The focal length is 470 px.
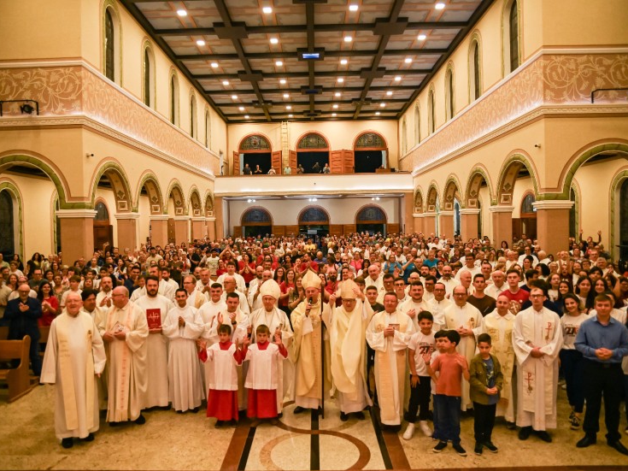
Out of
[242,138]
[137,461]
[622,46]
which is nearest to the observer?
[137,461]

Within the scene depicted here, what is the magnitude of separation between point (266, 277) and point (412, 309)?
2.81m

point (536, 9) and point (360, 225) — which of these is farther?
point (360, 225)

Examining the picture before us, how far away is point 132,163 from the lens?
48.5 ft

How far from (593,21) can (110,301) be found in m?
12.5

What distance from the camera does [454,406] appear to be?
5179mm

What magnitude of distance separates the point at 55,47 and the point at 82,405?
9.91 m

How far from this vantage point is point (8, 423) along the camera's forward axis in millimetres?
6051

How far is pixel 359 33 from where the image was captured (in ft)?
59.1

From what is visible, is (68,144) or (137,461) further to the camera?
(68,144)

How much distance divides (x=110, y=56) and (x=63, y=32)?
7.13 feet

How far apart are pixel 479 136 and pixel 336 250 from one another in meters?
6.44

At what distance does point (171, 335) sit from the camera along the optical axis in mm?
6317

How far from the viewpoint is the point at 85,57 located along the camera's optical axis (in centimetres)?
1185

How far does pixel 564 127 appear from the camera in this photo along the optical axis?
1154 cm

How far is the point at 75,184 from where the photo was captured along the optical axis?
11696 mm

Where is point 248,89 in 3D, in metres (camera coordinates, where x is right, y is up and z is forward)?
(-3.35, 7.44, 23.98)

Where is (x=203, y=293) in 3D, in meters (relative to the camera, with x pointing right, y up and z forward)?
(-1.74, -0.92, 7.41)

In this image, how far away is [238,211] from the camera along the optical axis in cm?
3088

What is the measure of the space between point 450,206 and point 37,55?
15793 millimetres

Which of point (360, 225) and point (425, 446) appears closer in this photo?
point (425, 446)

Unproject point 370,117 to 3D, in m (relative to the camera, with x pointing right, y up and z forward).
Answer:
(3.58, 7.48, 29.98)

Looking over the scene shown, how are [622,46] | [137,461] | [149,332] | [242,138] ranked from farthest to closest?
[242,138], [622,46], [149,332], [137,461]
